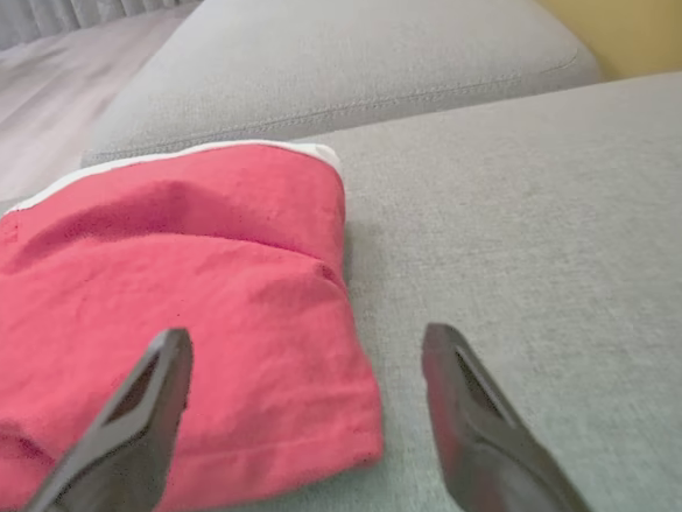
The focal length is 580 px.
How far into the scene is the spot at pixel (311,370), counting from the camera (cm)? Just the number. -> 17.0
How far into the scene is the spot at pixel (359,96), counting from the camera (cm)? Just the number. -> 56.4
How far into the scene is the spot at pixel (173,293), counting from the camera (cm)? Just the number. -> 18.4
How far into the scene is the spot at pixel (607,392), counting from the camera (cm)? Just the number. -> 17.8
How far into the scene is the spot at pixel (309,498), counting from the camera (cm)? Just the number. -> 16.2
